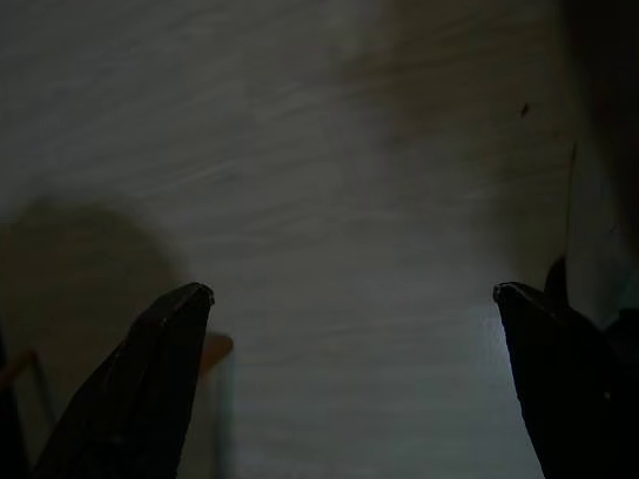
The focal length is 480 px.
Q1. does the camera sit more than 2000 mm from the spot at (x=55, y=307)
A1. no

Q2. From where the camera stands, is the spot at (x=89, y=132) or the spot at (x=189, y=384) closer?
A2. the spot at (x=189, y=384)

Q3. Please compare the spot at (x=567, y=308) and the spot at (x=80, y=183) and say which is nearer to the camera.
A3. the spot at (x=567, y=308)

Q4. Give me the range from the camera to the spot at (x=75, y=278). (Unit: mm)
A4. 833 mm

